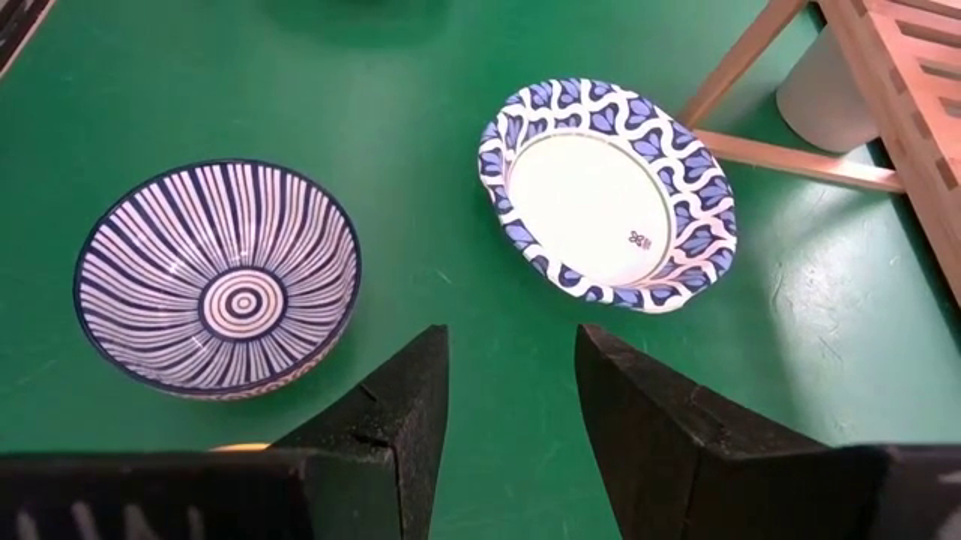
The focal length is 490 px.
I need to center on the striped bowl at 218,285. Shift left or right? Use a full sentence.
Answer:
With respect to the fingers, the striped bowl at 218,285 is located on the left.
In gripper-forward terms, how far away is the striped bowl at 218,285 from the tips? (in cm) Use a full sentence.
Answer:
Along where the gripper points, the separation between its tips and the striped bowl at 218,285 is 14.8 centimeters.
